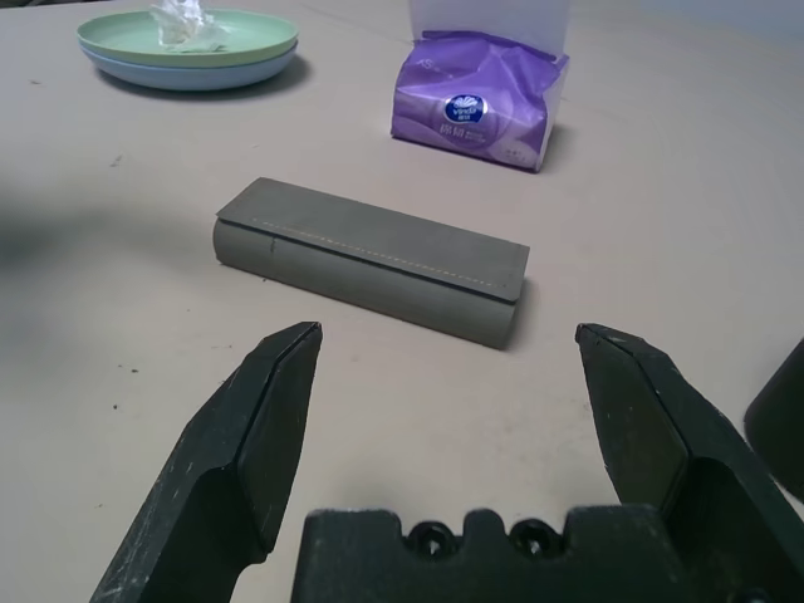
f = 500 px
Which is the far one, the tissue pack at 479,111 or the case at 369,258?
the tissue pack
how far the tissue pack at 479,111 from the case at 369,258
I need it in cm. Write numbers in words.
eighteen centimetres
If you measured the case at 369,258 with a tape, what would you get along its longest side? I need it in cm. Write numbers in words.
fifteen centimetres
